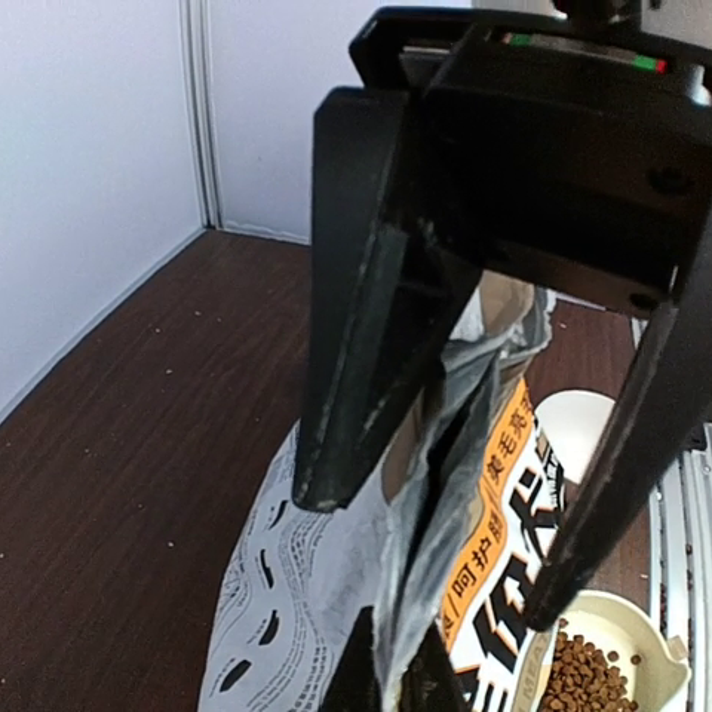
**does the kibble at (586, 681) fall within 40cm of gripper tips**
Yes

